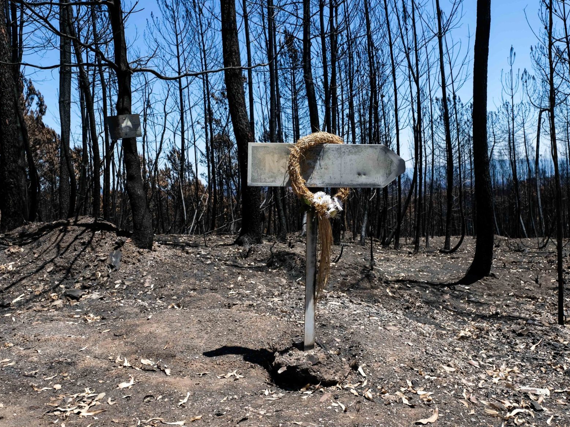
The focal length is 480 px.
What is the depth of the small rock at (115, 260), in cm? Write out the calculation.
Endpoints: (116, 250), (112, 270)
True size ≈ 26.4 cm
Apparent size = √((116 − 112)² + (270 − 250)²) = 20 px
Depth = focal length × true size ÷ apparent size = 480 × 26.4 ÷ 20 = 633.6 cm
